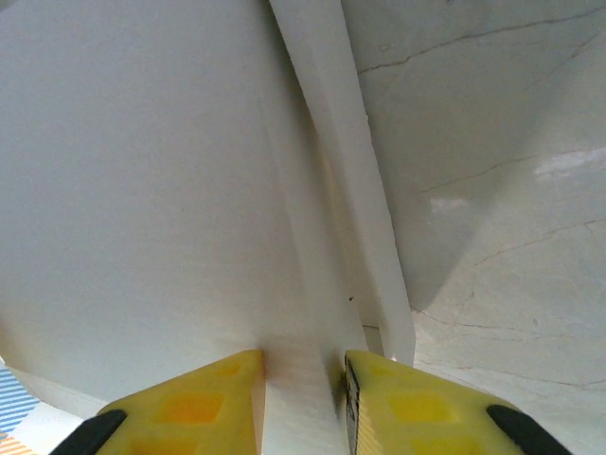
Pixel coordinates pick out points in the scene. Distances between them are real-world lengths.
I'm wondering how far pixel (433, 56) is from pixel (360, 73).

0.017 meters.

Estimate the distance from the camera to pixel (360, 73).

0.089 meters.

Could you work out the distance between pixel (413, 75) and pixel (342, 292)?

0.053 meters.

What depth does the camera see pixel (413, 75) at?

0.084 meters.

Depth to pixel (490, 201), please.

0.096 meters.

Give an estimate of the distance between pixel (151, 71) and pixel (490, 201).

0.086 meters.

